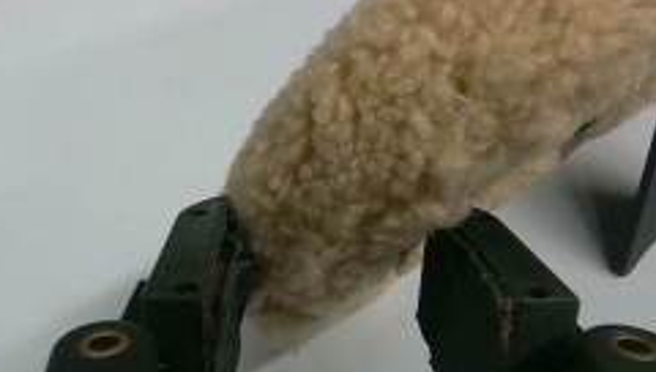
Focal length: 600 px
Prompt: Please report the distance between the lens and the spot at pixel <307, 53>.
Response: ~0.249 meters

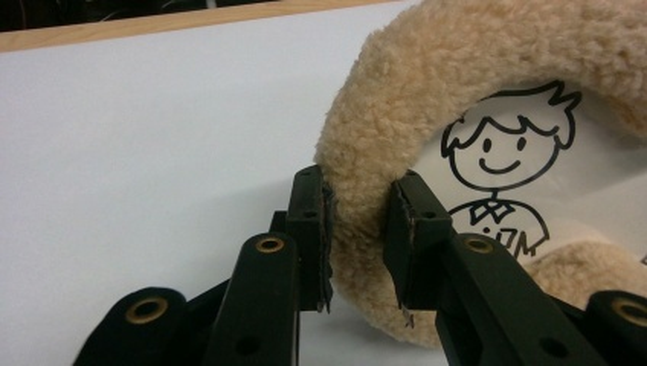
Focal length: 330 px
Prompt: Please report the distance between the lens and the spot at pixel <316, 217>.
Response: ~0.077 meters

